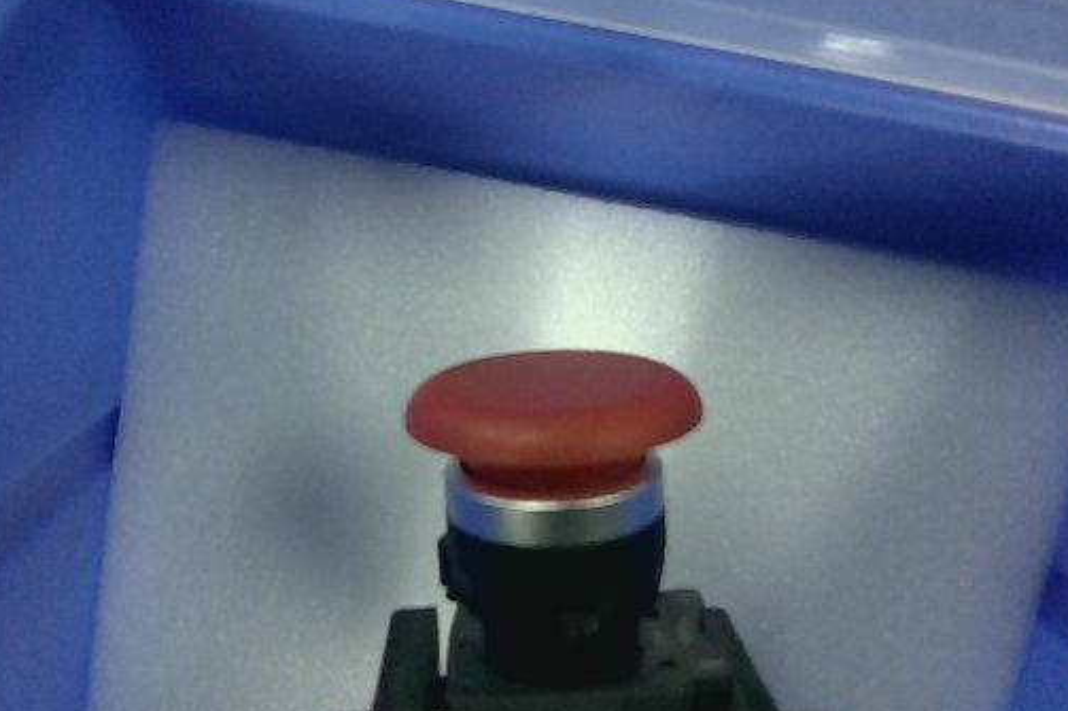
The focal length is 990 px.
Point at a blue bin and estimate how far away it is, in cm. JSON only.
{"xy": [928, 92], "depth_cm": 13.7}
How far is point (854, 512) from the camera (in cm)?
18.8
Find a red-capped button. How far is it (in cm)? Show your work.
Pixel: (550, 421)
Opposite edges: (406, 423), (697, 423)
Size in the image = 697 - 406 = 291 px
Actual size ≈ 4.2 cm
Distance from the camera = focal length · actual size / size in the image = 990 · 4.2 / 291 = 14.3 cm
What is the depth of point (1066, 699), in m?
0.177
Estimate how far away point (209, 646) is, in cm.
19.2
